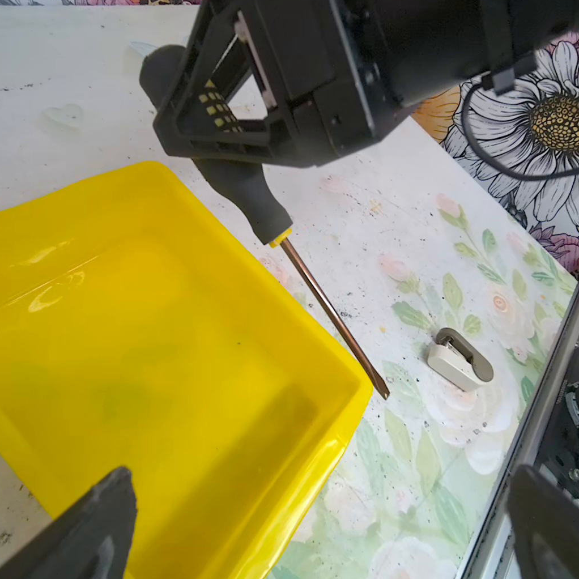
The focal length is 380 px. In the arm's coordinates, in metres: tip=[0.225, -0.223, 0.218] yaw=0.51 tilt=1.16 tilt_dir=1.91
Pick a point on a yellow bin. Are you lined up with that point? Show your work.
Yellow bin: at (123, 358)
Going straight down, the gripper lands at: (203, 557)
Error right in the picture ≈ -0.080 m
Error up in the picture ≈ 0.113 m
Picture right, in the arm's axes = (cos(yaw), sin(yaw)) = (cos(0.51), sin(0.51)) = (0.873, 0.488)
Picture up, in the arm's axes = (-sin(yaw), cos(yaw)) = (-0.488, 0.873)
Move = error right · picture right + error up · picture up = -0.080 · (0.873, 0.488) + 0.113 · (-0.488, 0.873) = (-0.125, 0.060) m
New position = tip + move = (0.225, -0.223) + (-0.125, 0.060) = (0.100, -0.163) m
Length of the move = √((-0.125)² + 0.060²) = 0.139 m
Lined up (within 0.02 m)? 0.139 ≥ 0.02, so no
